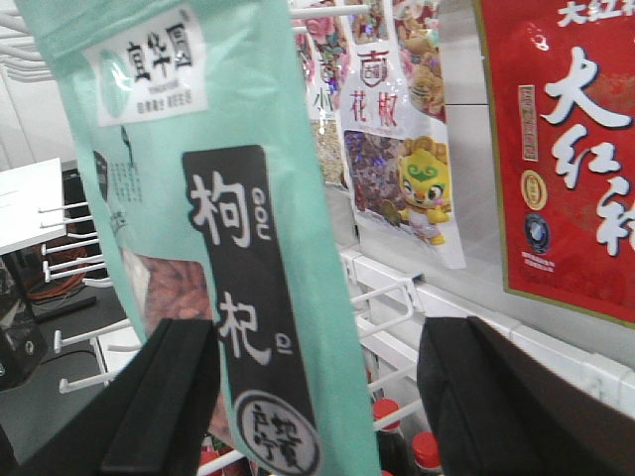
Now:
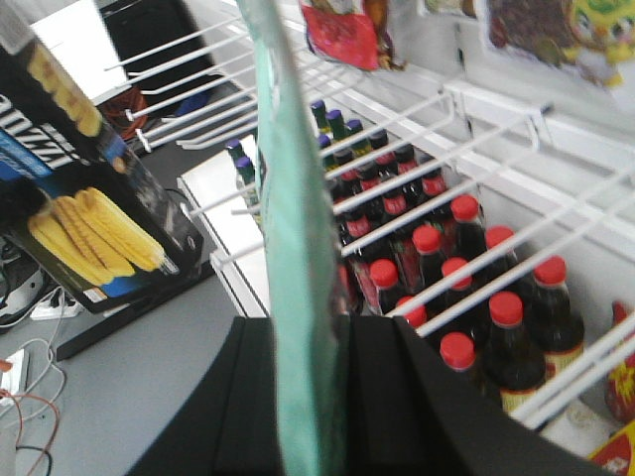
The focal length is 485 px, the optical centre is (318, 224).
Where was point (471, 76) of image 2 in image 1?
[365, 249]
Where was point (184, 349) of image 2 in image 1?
out of view
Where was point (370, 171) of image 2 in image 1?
hidden
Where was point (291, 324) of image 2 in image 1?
moved
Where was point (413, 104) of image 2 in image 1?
hidden
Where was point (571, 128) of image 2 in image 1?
[436, 296]
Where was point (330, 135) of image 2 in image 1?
hidden
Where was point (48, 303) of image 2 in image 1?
out of view
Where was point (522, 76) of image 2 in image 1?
[400, 250]
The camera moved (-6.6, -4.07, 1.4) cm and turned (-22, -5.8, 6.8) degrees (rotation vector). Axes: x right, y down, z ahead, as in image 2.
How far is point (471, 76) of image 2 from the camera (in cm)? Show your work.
Match in image 1: (365, 249)
Lens distortion: small
With the camera's turn undone = (365, 249) rotated by (22, 5.8, -6.8) degrees = (411, 46)
Parallax in x = 411 − 471 = -60 px
Pixels from centre = 411 − 318 = 93 px
Depth = (focal length × move right − pixels from centre × move ahead) ÷ parallax = (485 × (-6.6) − 93 × 1.4) ÷ (-60) = (-3201 − 130.2) ÷ (-60) = -3331.2 ÷ (-60) = 55.5 cm
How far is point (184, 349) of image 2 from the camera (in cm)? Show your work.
Match in image 1: out of view, so can't triangulate
Estimated depth ≈ 158.3 cm
